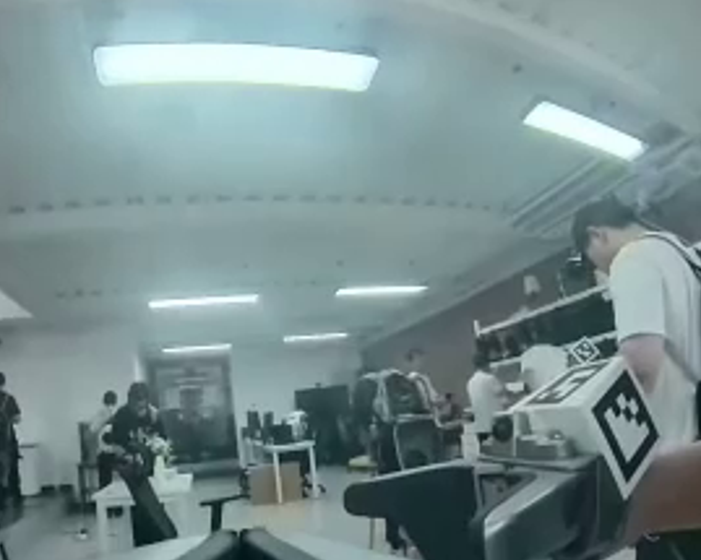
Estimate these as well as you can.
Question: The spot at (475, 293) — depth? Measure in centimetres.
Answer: Looks like 521.6 centimetres.

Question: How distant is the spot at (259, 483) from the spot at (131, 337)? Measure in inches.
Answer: Roughly 100.2 inches.

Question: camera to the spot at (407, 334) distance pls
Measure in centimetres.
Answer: Around 562.8 centimetres.

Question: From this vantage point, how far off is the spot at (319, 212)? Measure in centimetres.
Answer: 338.7 centimetres, roughly.

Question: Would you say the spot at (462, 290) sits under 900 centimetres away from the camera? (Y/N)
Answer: Y

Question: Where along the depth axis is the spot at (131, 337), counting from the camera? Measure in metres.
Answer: Its depth is about 4.445 metres.

